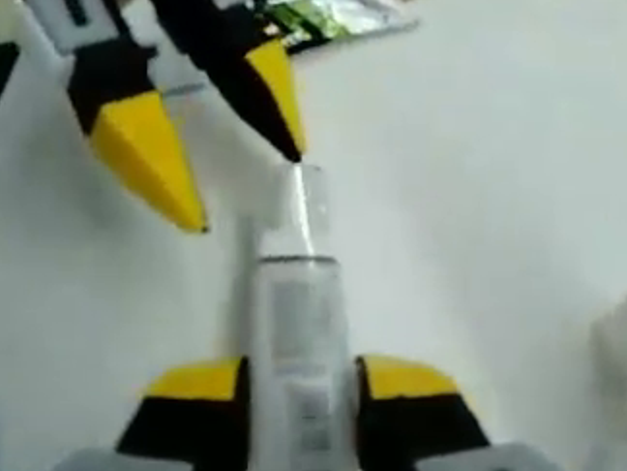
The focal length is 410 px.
[request] Depth reading at the bottle at <300, 357>, in cm? Answer in a sentence.
[reply] I'd say 11.0 cm.
[request] how much farther is the spot at <111, 280> compared to the spot at <196, 371>
Give it in cm. Tell me briefly.
[reply] 4.2 cm, approximately.
[request] Looking at this photo, what's the depth of the spot at <122, 80>, in cm? Answer in a sentence.
[reply] It's about 10.6 cm away.
